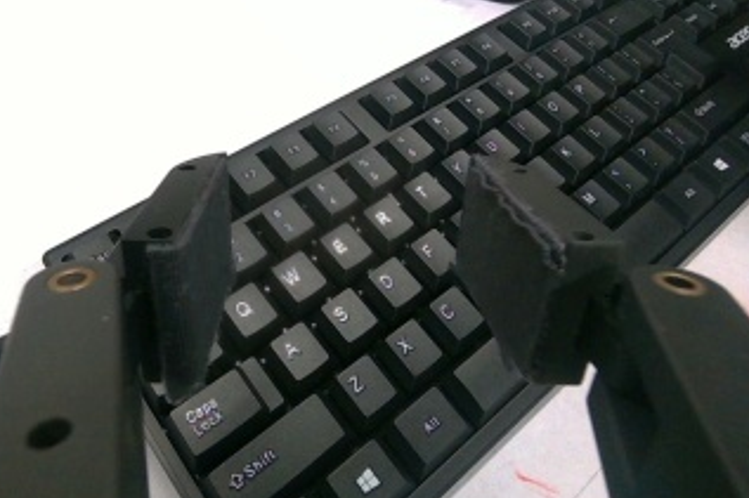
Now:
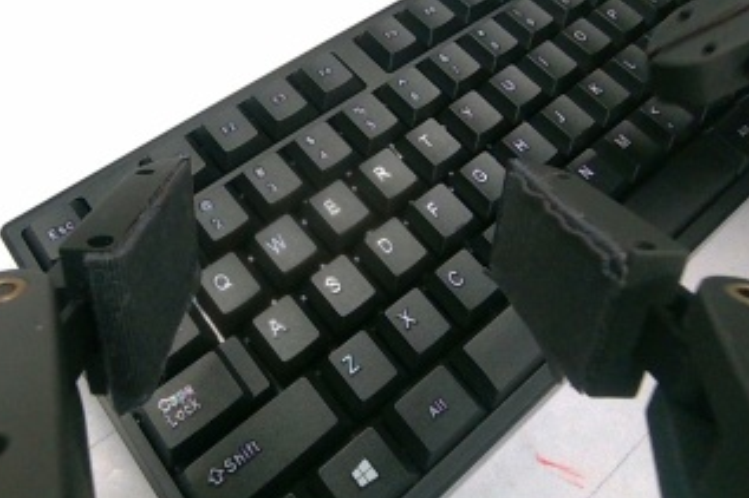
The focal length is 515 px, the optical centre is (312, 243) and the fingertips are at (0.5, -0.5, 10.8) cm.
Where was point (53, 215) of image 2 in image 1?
[91, 245]
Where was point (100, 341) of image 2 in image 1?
[156, 330]
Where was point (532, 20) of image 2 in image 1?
[512, 90]
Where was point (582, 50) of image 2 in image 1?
[554, 119]
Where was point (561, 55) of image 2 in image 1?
[536, 122]
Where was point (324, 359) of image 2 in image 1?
[332, 380]
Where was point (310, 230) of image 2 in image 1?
[321, 265]
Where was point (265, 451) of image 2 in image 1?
[281, 459]
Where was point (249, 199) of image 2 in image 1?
[266, 236]
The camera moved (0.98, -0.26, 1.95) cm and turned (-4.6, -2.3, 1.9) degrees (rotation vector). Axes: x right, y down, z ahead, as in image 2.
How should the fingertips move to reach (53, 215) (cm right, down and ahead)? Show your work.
Same point in image 1: (91, 245)
Lens distortion: small
Corrected for the turn = (91, 245) rotated by (4.6, 2.3, -1.9) degrees = (114, 211)
Disparity in x = 114 - 53 = 61 px
Pixels from centre = 114 - 312 = -198 px
Depth = (focal length * move right - pixels from centre * move ahead) / disparity = (515 * 0.98 - (-198) * 1.95) / 61 = (504.7 - (-386.1)) / 61 = 890.8 / 61 = 14.6 cm
Right of the camera = (x - centre x) * depth / focal length = (53 - 312) * 14.6 / 515 = -7.3 cm
Down from the camera = (y - centre y) * depth / focal length = (215 - 243) * 14.6 / 515 = -0.8 cm
Offset = (right, down, depth) - fingertips = (-7.3, -0.8, 14.6) - (0.5, -0.5, 10.8) = (-7.8, -0.3, 3.8) cm
Is that point where the fingertips would close? no
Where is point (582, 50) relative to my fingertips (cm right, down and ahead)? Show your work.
Same point in image 1: (554, 119)
Lens distortion: small
Corrected for the turn = (554, 119) rotated by (4.6, 2.3, -1.9) degrees = (581, 63)
Disparity in y = 63 - 50 = 13 px
Pixels from centre = 63 - 243 = -180 px
Depth = (focal length * move down - pixels from centre * move ahead) / disparity = (515 * (-0.26) - (-180) * 1.95) / 13 = (-133.9 - (-351)) / 13 = 217.1 / 13 = 16.7 cm
Right of the camera ~ 8.9 cm
Down from the camera ~ -6.3 cm
Offset = (right, down, depth) - fingertips = (8.9, -6.3, 16.7) - (0.5, -0.5, 10.8) = (8.4, -5.8, 5.9) cm
Is that point where the fingertips would close? no
